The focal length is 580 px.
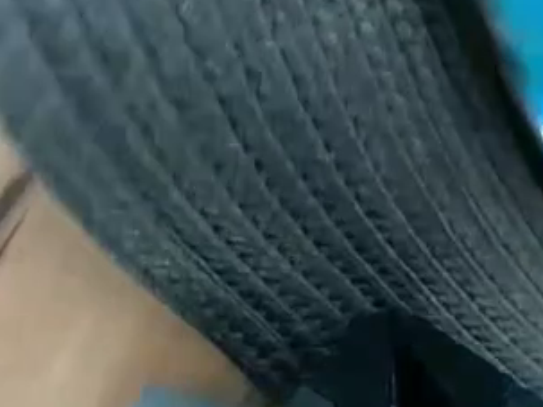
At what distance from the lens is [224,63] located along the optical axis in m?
0.089

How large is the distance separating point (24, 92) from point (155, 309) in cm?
3.4

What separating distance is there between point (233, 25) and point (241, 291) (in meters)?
0.040

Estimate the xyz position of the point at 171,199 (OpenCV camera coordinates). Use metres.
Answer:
(-0.015, 0.000, 0.090)

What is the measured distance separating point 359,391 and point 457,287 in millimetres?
40

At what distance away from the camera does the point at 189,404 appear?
91mm

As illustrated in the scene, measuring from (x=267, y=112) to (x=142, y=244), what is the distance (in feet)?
0.090

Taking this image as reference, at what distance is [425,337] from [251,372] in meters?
0.029

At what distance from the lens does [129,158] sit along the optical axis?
0.286 ft

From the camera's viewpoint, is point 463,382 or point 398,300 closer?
point 463,382

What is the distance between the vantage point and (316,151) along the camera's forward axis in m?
0.094

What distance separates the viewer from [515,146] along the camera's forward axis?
101 mm

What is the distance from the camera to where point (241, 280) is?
93 millimetres

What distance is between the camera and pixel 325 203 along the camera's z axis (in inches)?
3.75

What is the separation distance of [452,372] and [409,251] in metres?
0.027

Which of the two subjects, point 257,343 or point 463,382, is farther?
point 257,343

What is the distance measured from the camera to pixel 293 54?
0.091 meters

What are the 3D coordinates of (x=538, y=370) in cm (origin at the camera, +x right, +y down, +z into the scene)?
(5.2, 3.3, 10.6)

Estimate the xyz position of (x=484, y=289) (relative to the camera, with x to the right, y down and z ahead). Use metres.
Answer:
(0.039, 0.016, 0.103)

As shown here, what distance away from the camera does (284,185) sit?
0.307 ft
